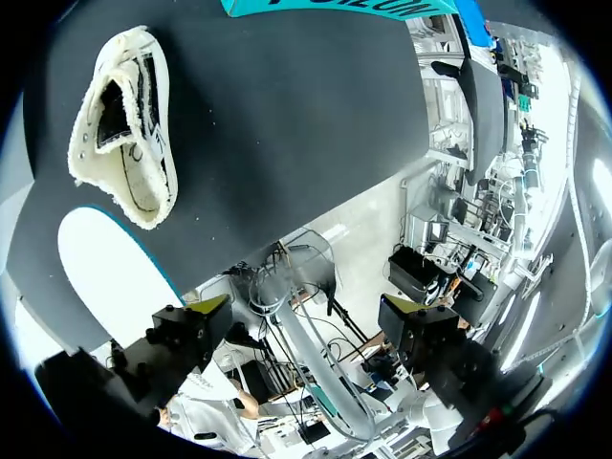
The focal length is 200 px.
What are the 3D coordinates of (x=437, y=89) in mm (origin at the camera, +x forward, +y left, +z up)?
(1415, -1382, 1467)

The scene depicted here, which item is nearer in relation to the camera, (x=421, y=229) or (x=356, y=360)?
(x=356, y=360)

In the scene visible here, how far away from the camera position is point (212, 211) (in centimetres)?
26.8

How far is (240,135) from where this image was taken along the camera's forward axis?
24.1 cm

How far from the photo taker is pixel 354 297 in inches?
83.48

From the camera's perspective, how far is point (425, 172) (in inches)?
64.23

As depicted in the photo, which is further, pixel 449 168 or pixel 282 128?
pixel 449 168

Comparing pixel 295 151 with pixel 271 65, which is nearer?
pixel 271 65

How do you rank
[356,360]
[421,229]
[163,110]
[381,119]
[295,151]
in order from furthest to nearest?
[421,229] > [356,360] > [381,119] > [295,151] > [163,110]

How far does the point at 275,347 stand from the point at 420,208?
176.8 cm

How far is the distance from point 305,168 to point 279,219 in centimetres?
9.3

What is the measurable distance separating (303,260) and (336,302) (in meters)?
0.49

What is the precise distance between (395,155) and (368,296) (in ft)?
7.27

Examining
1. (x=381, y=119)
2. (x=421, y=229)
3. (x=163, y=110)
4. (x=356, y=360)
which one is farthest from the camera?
(x=421, y=229)

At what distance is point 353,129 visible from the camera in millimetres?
319

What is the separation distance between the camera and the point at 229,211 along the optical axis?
11.08 inches

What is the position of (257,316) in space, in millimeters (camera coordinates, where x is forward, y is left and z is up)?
(1049, 283, -506)

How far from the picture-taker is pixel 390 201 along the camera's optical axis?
5.391ft

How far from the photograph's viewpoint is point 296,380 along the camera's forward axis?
81.5cm

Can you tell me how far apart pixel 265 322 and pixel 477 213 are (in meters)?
3.69

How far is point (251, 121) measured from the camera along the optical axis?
0.24 metres

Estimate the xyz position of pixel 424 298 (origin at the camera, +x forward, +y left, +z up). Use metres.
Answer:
(1.733, -1.207, -0.736)

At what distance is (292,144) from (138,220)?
0.776 ft
